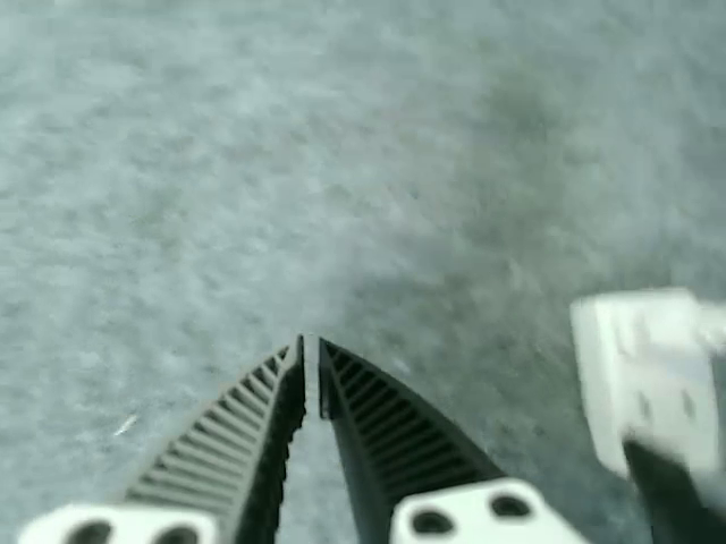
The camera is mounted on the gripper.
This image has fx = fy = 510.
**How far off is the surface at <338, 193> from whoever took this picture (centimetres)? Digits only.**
17.3

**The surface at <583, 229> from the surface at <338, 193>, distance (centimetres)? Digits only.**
8.2

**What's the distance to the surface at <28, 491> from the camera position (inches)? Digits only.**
6.3

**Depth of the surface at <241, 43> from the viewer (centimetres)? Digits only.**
18.3

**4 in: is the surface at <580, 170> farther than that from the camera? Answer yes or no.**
Yes.

